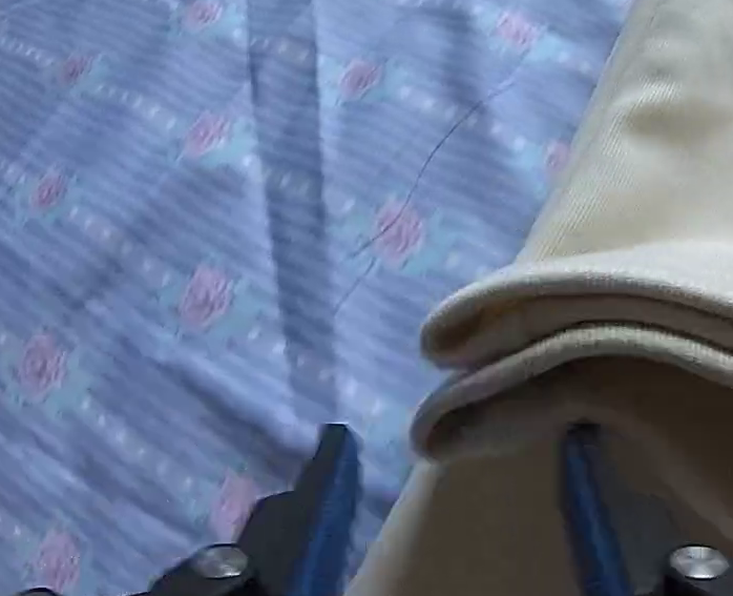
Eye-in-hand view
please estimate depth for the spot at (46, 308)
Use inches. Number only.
8.4
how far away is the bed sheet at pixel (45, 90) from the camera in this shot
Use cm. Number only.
25.8
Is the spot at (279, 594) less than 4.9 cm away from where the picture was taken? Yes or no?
no
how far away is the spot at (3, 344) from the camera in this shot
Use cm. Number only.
21.0
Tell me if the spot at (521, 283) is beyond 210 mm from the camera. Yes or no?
no
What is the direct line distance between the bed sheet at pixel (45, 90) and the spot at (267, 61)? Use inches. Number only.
4.2
